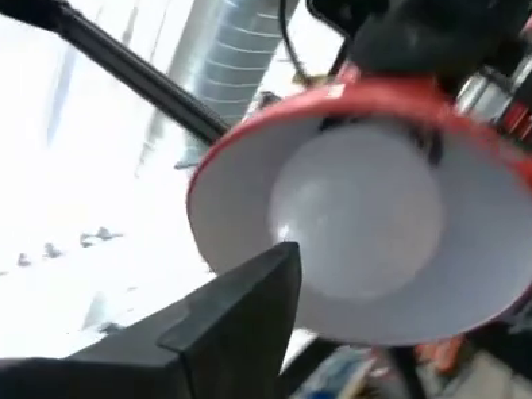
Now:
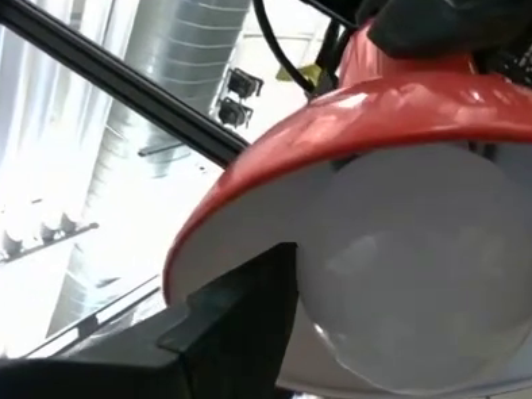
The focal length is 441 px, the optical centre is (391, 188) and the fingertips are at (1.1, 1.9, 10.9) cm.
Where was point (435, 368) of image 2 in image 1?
[356, 282]
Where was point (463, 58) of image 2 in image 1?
[428, 76]
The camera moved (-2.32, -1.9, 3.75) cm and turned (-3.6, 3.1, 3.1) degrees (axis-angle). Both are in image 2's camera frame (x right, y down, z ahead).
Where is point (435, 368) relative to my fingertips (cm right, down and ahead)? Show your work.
Same point in image 1: (356, 282)
Lens distortion: small
Without the rotation = (356, 282) rotated by (3.6, -3.1, -3.1) degrees = (337, 256)
Disparity in y = 256 − 368 = -112 px
Pixels from centre = 256 − 188 = 68 px
Depth = (focal length × move down − pixels from centre × move ahead) ÷ disparity = (441 × (-1.9) − 68 × 3.75) ÷ (-112) = (-837.9 − 255) ÷ (-112) = -1092.9 ÷ (-112) = 9.8 cm
Right of the camera = (x − centre x) × depth ÷ focal length = (435 − 391) × 9.8 ÷ 441 = 1.0 cm
Down from the camera = (y − centre y) × depth ÷ focal length = (368 − 188) × 9.8 ÷ 441 = 4.0 cm
Offset = (right, down, depth) − fingertips = (1.0, 4.0, 9.8) − (1.1, 1.9, 10.9) = (-0.1, 2.1, -1.1) cm
Between the fingers? maybe
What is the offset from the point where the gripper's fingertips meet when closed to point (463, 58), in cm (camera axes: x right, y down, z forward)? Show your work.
Same point in image 1: (428, 76)
Lens distortion: small
Without the rotation = (428, 76) rotated by (3.6, -3.1, -3.1) degrees = (398, 45)
Disparity in x = 398 − 463 = -65 px
Pixels from centre = 398 − 391 = 7 px
Depth = (focal length × move right − pixels from centre × move ahead) ÷ disparity = (441 × (-2.32) − 7 × 3.75) ÷ (-65) = (-1023.12 − 26.25) ÷ (-65) = -1049.37 ÷ (-65) = 16.1 cm
Right of the camera = (x − centre x) × depth ÷ focal length = (463 − 391) × 16.1 ÷ 441 = 2.6 cm
Down from the camera = (y − centre y) × depth ÷ focal length = (58 − 188) × 16.1 ÷ 441 = -4.7 cm
Offset = (right, down, depth) − fingertips = (2.6, -4.7, 16.1) − (1.1, 1.9, 10.9) = (1.5, -6.6, 5.2) cm
Between the fingers? no
